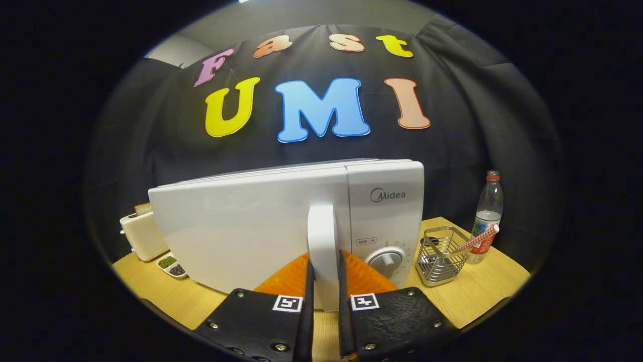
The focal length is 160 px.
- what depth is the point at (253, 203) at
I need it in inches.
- The depth is 5.2 in.
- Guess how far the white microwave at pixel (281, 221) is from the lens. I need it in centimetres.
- It's roughly 13.4 cm from the lens.
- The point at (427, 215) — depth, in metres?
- Roughly 0.575 m.
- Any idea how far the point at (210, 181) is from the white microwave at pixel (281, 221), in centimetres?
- Just about 8.6 cm.
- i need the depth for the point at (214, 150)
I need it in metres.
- It's about 0.569 m away.
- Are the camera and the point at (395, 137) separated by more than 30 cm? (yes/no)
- yes
